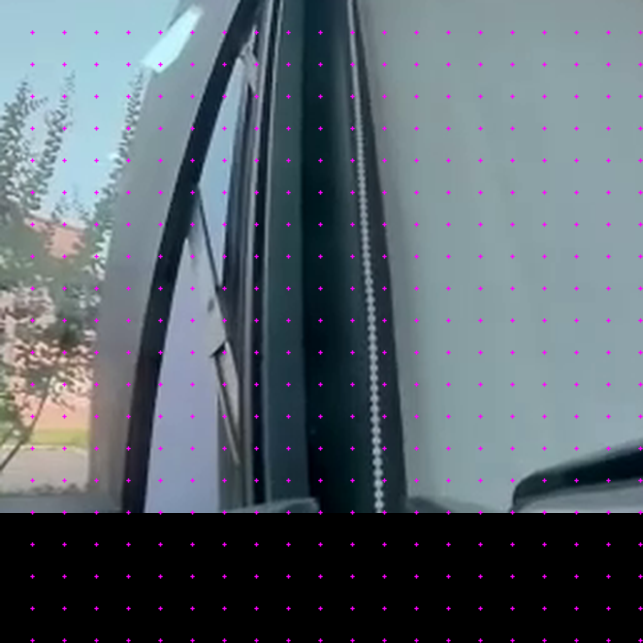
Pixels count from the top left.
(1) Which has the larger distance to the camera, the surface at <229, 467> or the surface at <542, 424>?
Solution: The surface at <229, 467>, it's more distant.
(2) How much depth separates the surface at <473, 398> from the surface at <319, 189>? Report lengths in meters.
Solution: by 0.096 metres
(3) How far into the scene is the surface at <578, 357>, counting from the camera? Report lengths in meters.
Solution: Roughly 0.169 metres.
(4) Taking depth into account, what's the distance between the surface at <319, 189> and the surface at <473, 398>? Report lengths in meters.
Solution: ~0.191 metres
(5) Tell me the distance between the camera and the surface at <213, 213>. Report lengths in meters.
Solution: 0.389 metres from the camera.
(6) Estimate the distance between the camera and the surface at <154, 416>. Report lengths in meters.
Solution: About 0.347 metres.
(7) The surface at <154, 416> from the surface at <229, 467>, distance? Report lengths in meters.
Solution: It comes to 0.132 metres.
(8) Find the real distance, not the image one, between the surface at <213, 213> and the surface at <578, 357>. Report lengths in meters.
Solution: The distance is about 0.345 metres.
